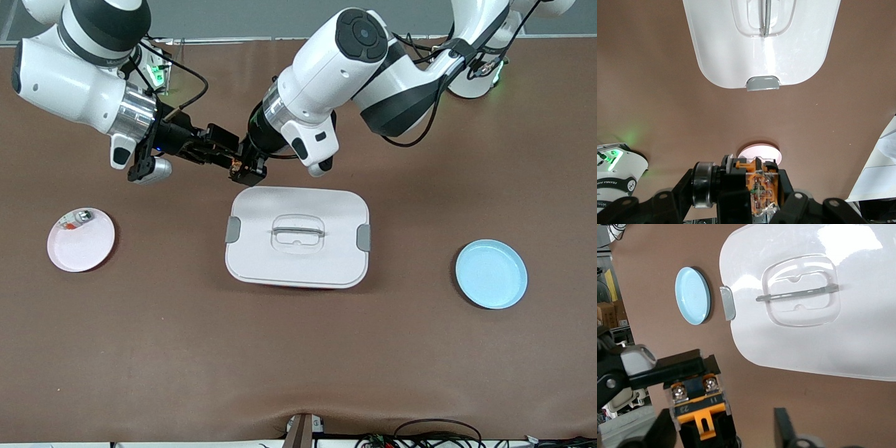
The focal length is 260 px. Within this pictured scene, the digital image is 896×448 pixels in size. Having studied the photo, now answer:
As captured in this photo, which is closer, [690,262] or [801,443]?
[801,443]

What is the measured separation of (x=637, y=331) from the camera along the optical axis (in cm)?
129.4

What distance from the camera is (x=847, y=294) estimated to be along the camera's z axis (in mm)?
325

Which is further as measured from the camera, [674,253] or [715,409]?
[674,253]

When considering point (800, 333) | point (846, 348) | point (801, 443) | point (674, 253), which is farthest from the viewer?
point (674, 253)

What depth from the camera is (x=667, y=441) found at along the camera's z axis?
142 mm

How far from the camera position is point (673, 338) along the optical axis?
3.375ft

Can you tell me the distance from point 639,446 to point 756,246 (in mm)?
355

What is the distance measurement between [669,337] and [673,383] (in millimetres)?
922

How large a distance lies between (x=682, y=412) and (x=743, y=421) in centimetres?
70.0

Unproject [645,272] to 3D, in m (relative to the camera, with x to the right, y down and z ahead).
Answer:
(-0.419, -0.266, 1.067)

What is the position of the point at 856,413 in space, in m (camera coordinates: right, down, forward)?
(0.217, 0.154, 0.528)

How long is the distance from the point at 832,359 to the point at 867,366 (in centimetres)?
4.8

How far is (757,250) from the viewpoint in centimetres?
40.9

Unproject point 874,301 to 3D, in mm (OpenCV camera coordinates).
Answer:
(147, -39, 302)

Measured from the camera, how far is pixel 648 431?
13.1 cm

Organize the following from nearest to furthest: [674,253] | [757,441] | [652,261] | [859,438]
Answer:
[859,438] → [757,441] → [674,253] → [652,261]

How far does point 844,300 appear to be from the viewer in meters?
0.329

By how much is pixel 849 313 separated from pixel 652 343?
1.038 metres

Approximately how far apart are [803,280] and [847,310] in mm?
75

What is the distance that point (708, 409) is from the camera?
0.157 metres

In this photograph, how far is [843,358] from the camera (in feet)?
1.160
